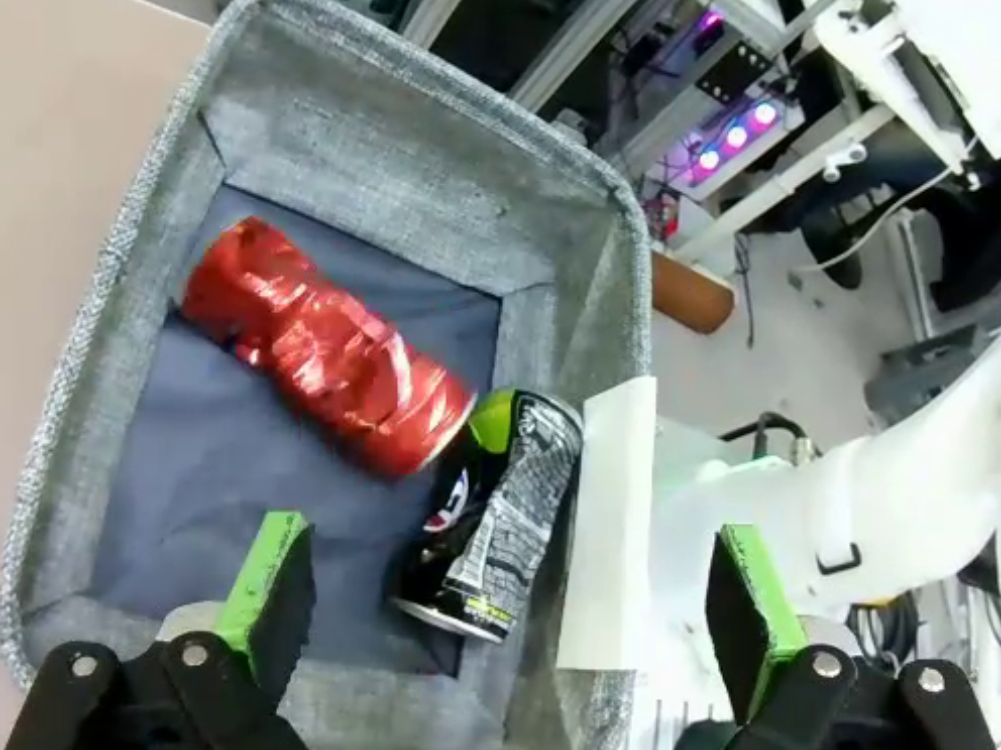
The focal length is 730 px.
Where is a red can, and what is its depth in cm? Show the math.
Location: (257, 295)
Edge pixels: (207, 253), (443, 446)
Apparent span = sqrt((443 - 207)^2 + (446 - 253)^2) = 305 px
True span ≈ 12.4 cm
Depth = focal length * true span / apparent span = 730 * 12.4 / 305 = 29.7 cm
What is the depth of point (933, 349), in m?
2.052
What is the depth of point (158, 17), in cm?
36.8
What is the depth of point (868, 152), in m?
1.548
